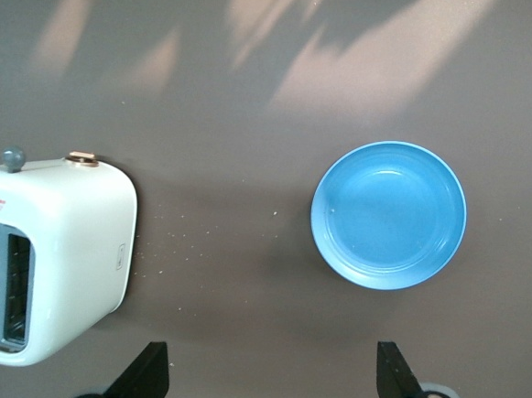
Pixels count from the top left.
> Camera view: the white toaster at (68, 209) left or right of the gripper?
Left.
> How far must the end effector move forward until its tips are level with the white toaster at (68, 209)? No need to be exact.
0.21 meters.
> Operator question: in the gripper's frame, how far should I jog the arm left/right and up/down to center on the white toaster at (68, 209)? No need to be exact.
0.23 meters to the left; 0.05 meters up.
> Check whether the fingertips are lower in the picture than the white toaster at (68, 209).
Yes.
